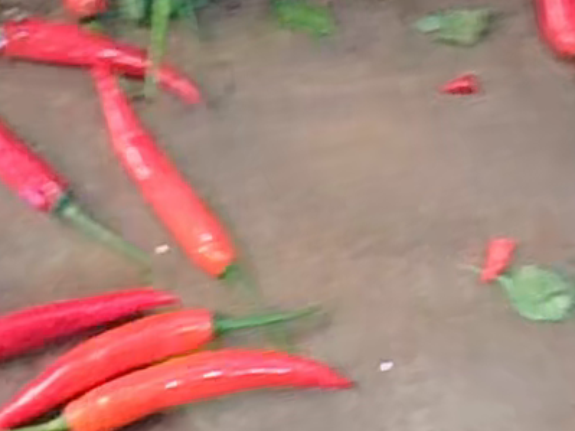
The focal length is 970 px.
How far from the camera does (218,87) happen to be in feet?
1.642

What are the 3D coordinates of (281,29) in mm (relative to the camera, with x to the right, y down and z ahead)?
(-3, -99, 514)

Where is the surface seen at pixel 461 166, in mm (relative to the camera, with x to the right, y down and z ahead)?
(89, -25, 503)

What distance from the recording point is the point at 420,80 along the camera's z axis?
50.8 centimetres

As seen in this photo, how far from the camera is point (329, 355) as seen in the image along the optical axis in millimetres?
479

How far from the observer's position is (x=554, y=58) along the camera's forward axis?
508 millimetres

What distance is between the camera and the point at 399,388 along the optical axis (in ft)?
1.568

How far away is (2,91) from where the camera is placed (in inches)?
19.78

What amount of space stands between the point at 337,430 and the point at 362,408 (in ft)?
0.051

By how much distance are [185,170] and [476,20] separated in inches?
6.80

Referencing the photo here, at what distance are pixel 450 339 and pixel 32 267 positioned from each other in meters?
0.211

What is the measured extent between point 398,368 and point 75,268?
167 millimetres

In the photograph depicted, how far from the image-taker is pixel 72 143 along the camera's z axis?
0.505 m

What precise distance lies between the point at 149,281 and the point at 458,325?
0.154 m

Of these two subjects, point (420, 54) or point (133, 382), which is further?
point (420, 54)

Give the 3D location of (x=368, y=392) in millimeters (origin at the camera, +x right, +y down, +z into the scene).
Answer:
(39, 85, 476)

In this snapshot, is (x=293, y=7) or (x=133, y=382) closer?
(x=133, y=382)

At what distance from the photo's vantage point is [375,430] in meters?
0.474

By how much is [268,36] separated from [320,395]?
0.187m

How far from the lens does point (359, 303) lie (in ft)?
1.587
